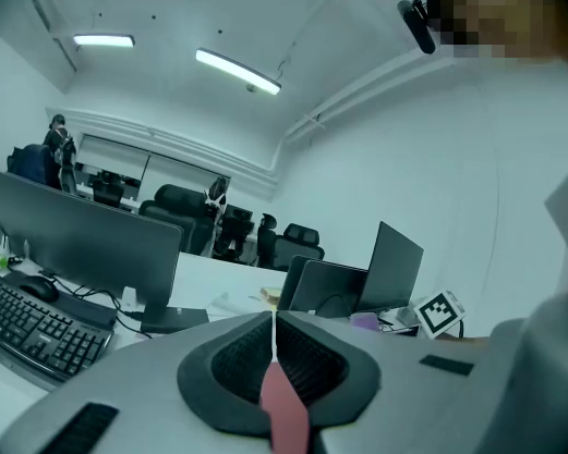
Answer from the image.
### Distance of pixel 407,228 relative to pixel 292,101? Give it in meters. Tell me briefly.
Close to 2.67 m.

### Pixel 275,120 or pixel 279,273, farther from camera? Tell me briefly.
Farther: pixel 275,120

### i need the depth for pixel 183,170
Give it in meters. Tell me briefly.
Roughly 2.93 m.

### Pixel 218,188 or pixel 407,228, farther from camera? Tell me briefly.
Probably pixel 218,188.

